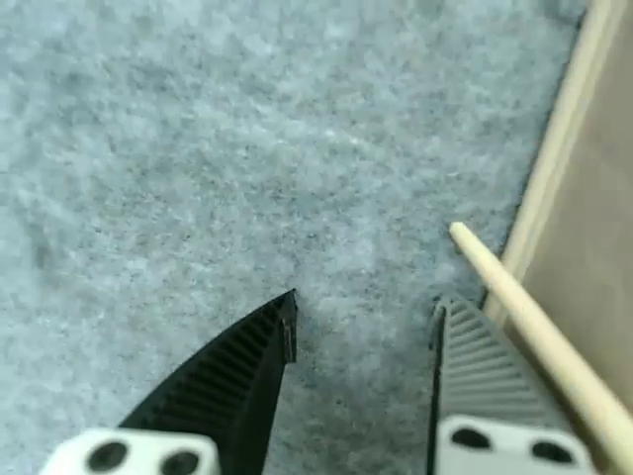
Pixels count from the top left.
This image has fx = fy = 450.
Next, the distance between the surface at (154, 239) and the surface at (520, 461).
Answer: 10 centimetres
Is it the surface at (154, 239) or the surface at (1, 370) that's farther from the camera?
Answer: the surface at (1, 370)
Which of the two, the surface at (372, 327) or the surface at (541, 114), is further from the camera?
Answer: the surface at (372, 327)
What depth would a depth sensor at the camera report for the surface at (33, 450)?
Answer: 17 centimetres
Does the surface at (520, 461) lie farther from the camera than the surface at (256, 326)?
Answer: no
How far is it from the surface at (372, 327) over to the surface at (541, 114)?
Answer: 7 centimetres
How far is the surface at (1, 370) to the surface at (256, 326)?
Answer: 10 centimetres
